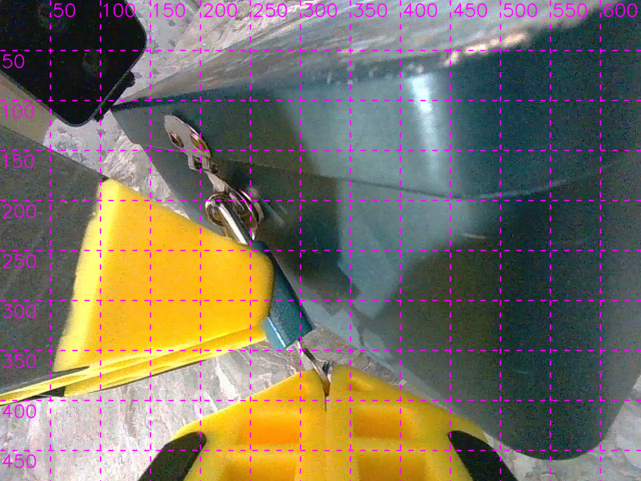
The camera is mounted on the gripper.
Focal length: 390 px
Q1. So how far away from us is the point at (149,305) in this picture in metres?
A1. It's roughly 0.07m from the lens.

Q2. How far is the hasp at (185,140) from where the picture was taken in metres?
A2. I'd estimate 0.09m.

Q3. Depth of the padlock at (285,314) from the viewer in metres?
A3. It's about 0.09m away.

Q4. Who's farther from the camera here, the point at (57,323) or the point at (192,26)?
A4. I think the point at (192,26).

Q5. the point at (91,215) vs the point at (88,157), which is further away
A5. the point at (88,157)

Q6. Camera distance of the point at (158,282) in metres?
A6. 0.07m or so.

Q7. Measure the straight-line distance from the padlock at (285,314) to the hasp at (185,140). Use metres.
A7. roughly 0.05m

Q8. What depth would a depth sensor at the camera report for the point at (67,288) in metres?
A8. Around 0.06m.

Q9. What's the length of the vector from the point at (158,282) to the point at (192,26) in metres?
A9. The distance is about 0.66m.

